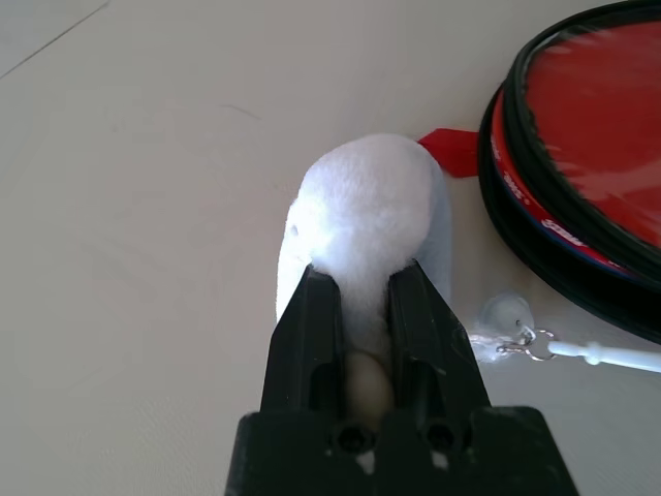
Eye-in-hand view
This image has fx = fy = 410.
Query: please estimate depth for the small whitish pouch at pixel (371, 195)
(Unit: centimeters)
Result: 11.2 cm
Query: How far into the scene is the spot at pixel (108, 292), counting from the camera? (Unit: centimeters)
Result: 18.7 cm
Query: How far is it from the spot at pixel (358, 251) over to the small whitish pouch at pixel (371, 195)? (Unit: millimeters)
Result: 17 mm
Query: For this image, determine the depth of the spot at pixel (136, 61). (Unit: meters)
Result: 0.282 m
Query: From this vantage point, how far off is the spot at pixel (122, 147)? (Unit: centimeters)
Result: 23.7 cm
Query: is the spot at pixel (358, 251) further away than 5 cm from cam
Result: yes
